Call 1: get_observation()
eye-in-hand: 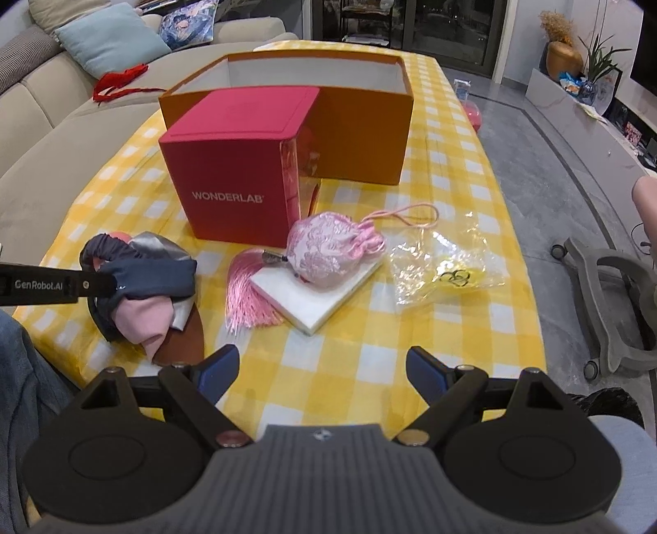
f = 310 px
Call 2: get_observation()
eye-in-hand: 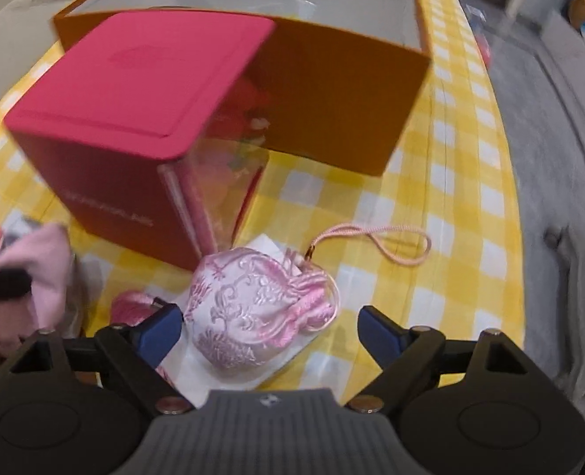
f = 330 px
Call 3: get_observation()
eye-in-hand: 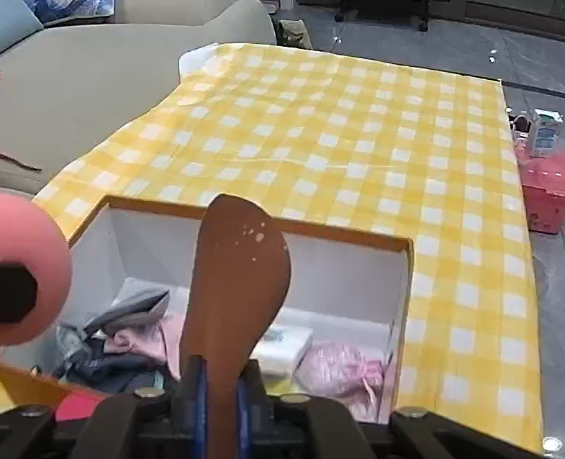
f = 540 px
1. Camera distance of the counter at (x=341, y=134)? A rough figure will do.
79 cm
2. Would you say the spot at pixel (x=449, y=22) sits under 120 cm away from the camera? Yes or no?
no
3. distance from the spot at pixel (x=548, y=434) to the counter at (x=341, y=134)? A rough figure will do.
63 cm
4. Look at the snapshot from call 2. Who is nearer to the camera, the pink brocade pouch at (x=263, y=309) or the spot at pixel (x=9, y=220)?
the pink brocade pouch at (x=263, y=309)
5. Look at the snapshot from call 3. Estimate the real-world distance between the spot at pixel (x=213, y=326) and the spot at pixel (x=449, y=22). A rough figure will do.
268 cm
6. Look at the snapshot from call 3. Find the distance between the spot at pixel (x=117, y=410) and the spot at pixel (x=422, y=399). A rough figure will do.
41 cm
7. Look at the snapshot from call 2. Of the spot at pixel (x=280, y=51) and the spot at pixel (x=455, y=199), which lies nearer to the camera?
the spot at pixel (x=280, y=51)
